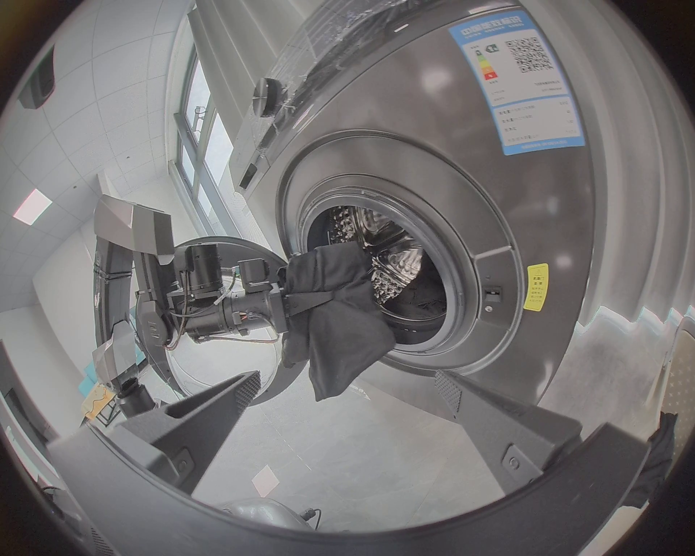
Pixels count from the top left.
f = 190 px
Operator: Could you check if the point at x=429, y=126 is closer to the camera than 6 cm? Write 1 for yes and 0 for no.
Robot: 0
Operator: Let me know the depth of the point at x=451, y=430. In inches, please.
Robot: 15.0 in
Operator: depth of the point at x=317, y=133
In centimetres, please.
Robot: 18.8 cm
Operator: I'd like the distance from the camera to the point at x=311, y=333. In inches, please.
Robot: 9.7 in
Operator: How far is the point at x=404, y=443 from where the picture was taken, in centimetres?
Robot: 40.9 cm
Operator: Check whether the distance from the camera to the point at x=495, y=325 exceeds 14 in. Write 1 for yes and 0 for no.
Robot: 0
